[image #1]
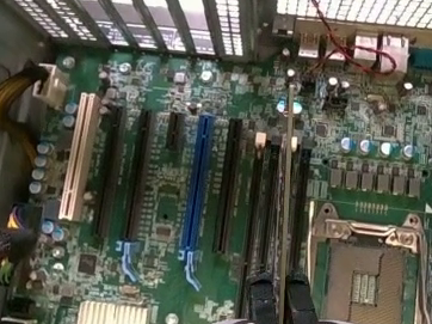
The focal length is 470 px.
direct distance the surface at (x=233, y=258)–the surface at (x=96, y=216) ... 9 cm.
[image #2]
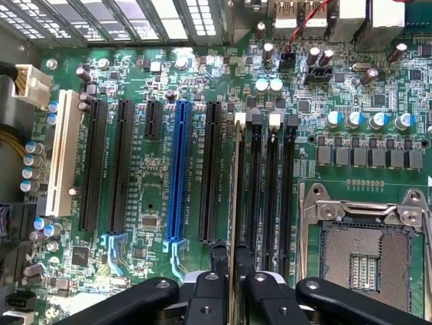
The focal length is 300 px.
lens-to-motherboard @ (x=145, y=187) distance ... 20 cm.
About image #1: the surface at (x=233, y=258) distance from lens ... 31 cm.
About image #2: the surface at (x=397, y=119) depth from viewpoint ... 18 cm.
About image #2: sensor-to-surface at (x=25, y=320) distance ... 19 cm.
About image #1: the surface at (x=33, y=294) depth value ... 32 cm.
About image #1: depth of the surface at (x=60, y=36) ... 33 cm.
